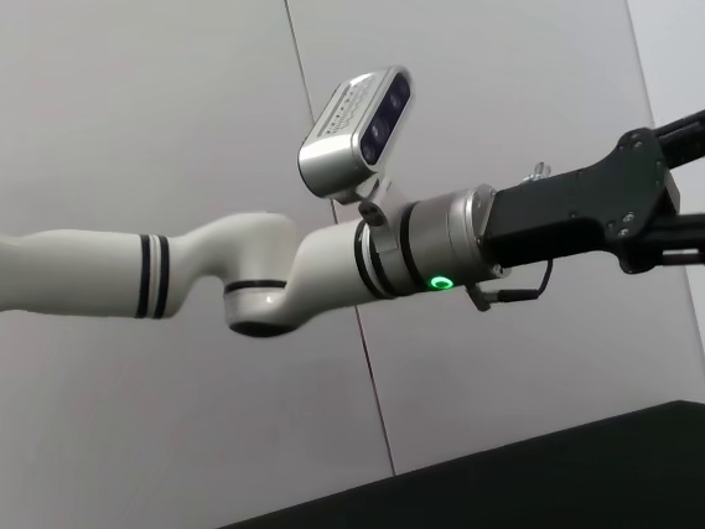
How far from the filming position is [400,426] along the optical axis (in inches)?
29.58

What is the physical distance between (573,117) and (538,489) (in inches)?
16.11

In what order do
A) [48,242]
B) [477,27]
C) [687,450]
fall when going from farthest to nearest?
1. [477,27]
2. [687,450]
3. [48,242]

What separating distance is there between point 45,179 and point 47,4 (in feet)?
0.534

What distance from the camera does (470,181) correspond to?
2.617 feet

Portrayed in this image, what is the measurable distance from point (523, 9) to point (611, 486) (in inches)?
19.79

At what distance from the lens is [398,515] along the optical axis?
65.0 centimetres

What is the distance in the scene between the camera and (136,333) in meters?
0.705

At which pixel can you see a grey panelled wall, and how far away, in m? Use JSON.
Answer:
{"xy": [136, 124], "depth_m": 0.721}

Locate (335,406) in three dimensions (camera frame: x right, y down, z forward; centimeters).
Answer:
(-1.7, 14.1, 74.0)

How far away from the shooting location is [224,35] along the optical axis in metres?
0.743

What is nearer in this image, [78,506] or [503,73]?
[78,506]

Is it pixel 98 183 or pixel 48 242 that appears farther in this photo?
pixel 98 183

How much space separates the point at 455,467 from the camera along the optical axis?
2.400 ft

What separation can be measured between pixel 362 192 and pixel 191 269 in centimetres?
13.9

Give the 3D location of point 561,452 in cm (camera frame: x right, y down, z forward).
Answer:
(20.0, 18.1, 72.0)

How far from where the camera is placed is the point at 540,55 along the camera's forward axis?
826 mm

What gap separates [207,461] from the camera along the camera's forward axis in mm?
712
